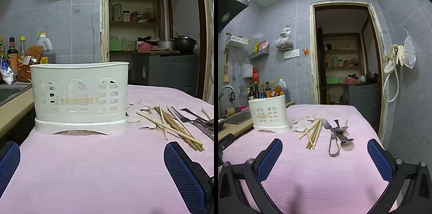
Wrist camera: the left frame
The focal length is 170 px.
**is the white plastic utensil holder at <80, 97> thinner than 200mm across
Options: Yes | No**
Yes

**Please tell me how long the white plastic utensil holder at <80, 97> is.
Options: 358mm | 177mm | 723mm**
177mm

